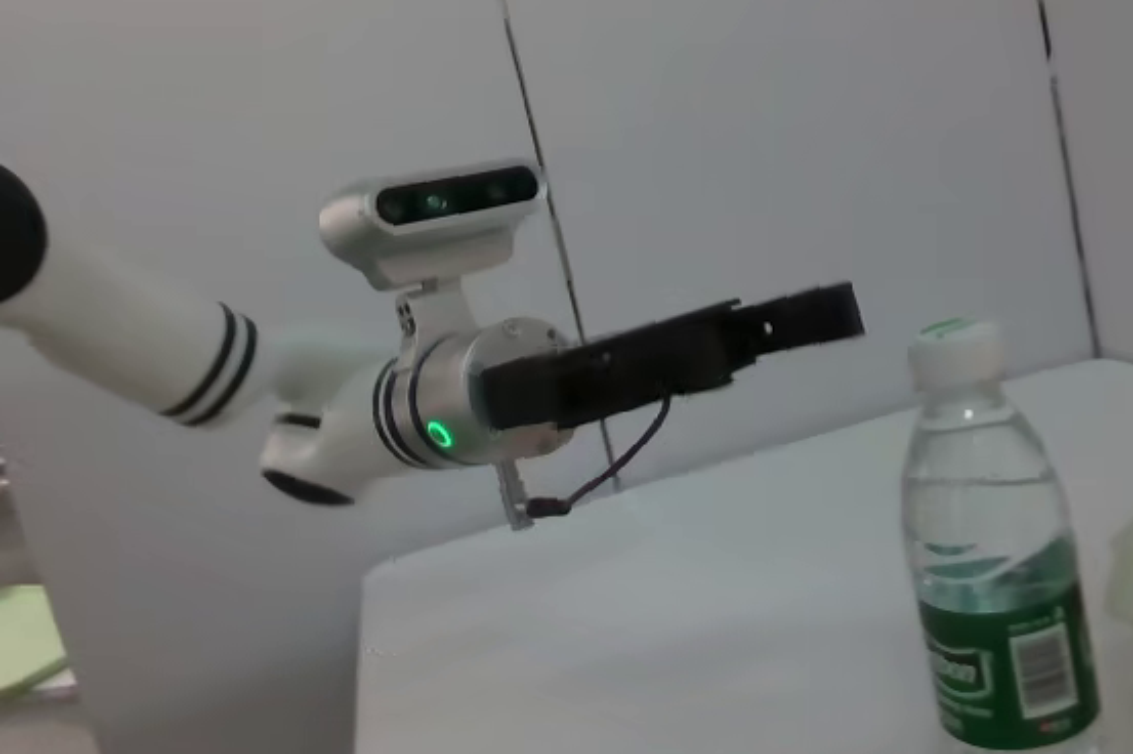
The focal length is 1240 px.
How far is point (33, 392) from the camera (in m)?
0.829
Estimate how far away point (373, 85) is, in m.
0.859
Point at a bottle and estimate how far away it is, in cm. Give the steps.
Position in the image: (986, 513)
Edges: (913, 579), (1075, 552)
Size in the image = √((1075 - 913)² + (579 - 552)²) = 164 px
Actual size ≈ 5.7 cm
Distance = focal length × actual size / size in the image = 1240 × 5.7 / 164 = 43.1 cm
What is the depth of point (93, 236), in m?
0.832
